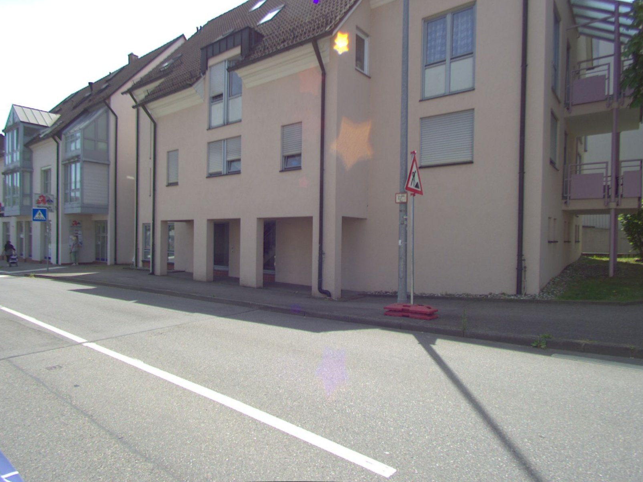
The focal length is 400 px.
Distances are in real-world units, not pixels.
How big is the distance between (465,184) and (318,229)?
4.01 meters

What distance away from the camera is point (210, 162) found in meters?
14.2

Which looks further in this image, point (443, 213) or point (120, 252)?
point (120, 252)

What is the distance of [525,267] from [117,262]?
21.1m

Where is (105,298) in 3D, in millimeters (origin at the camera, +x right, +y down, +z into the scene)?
(-5375, 1390, 9625)

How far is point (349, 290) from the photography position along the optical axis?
1220 centimetres

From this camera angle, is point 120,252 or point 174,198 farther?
point 120,252

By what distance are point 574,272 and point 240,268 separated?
1108 centimetres

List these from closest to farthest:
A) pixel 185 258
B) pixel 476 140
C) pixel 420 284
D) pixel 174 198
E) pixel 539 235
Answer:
pixel 539 235
pixel 476 140
pixel 420 284
pixel 174 198
pixel 185 258

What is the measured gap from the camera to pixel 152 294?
1028 centimetres

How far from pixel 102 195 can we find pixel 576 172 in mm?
22502

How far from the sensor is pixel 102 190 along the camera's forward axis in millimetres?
22344

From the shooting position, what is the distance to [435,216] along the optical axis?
11142 millimetres

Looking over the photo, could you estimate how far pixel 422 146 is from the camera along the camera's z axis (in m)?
11.4

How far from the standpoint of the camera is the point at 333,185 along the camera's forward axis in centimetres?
1099

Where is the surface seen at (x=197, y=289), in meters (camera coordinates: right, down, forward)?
(-3.28, 1.25, 10.43)

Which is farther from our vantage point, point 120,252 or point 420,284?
point 120,252

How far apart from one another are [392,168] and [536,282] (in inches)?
187

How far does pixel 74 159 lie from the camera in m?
21.6

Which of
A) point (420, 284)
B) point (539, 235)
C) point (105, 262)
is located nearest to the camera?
point (539, 235)

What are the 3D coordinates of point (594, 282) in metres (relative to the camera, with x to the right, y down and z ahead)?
(6.29, 0.92, 9.71)

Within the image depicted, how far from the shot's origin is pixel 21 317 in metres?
7.44

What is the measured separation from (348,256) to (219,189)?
200 inches
